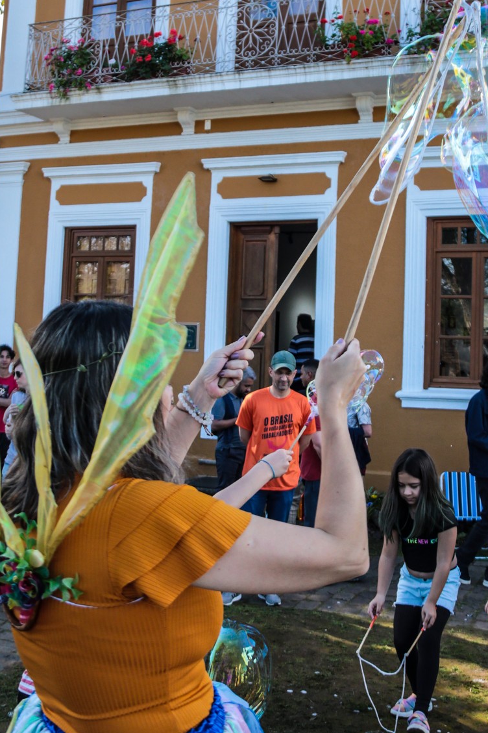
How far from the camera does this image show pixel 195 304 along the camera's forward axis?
11.2 m

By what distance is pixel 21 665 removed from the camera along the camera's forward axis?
5.87 meters

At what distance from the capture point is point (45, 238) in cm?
1219

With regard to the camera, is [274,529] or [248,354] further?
[248,354]

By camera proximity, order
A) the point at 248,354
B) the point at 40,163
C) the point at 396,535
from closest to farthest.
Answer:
the point at 248,354, the point at 396,535, the point at 40,163

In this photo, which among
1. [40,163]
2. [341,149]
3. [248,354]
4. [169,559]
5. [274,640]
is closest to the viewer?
[169,559]

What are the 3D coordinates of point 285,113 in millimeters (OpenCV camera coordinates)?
(531, -3264, 10536)

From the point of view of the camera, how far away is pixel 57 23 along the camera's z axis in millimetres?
11921

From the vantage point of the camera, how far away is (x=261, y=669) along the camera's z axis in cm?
401

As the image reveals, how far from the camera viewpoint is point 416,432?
9887 mm

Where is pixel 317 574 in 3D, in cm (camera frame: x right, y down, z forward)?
(14, 39, 167)

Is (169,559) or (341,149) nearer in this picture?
(169,559)

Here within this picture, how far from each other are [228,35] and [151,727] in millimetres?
10337

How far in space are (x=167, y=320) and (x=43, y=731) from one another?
957 mm

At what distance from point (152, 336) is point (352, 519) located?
53cm

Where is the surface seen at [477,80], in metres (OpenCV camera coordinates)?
(1.27, -1.55, 4.31)

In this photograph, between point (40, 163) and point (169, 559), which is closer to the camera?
point (169, 559)

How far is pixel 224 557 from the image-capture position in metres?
1.61

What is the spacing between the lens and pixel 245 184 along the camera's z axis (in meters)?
10.9

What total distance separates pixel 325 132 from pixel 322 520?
9.25 meters

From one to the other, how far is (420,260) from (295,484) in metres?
3.94

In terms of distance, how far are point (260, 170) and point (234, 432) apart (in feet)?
14.1

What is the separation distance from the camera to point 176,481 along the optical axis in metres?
1.92
